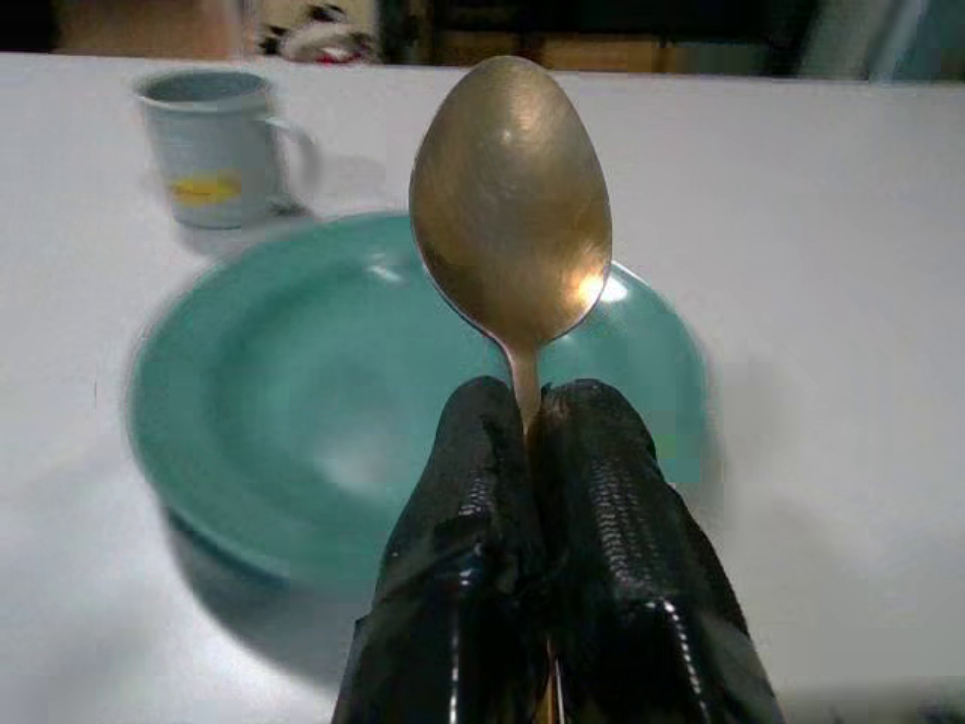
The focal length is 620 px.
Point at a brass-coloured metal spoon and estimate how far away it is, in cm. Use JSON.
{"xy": [513, 205], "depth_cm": 12.0}
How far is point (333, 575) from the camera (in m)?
0.17
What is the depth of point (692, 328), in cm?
29.8
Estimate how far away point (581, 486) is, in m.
0.07
